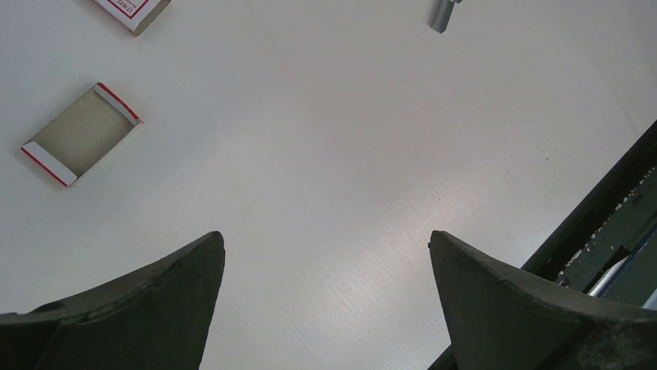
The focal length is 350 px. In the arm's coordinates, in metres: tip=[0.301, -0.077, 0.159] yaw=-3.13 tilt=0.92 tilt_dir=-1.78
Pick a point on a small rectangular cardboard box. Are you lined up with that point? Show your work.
Small rectangular cardboard box: pixel (79, 137)
Going straight down, the gripper lands at: (278, 221)
Error right in the image ~ -0.142 m
Error up in the image ~ 0.063 m
Image right, in the arm's axes = (cos(yaw), sin(yaw)) = (cos(-3.13), sin(-3.13)) = (-1.000, -0.012)
Image up, in the arm's axes = (-sin(yaw), cos(yaw)) = (0.012, -1.000)
Move = error right * image right + error up * image up = -0.142 * (-1.000, -0.012) + 0.063 * (0.012, -1.000) = (0.143, -0.061) m
Target = tip + move = (0.301, -0.077) + (0.143, -0.061) = (0.444, -0.138) m
Distance to move = sqrt(0.143**2 + (-0.061)**2) = 0.155 m
Lined up (within 0.02 m)? 0.155 >= 0.02, so no
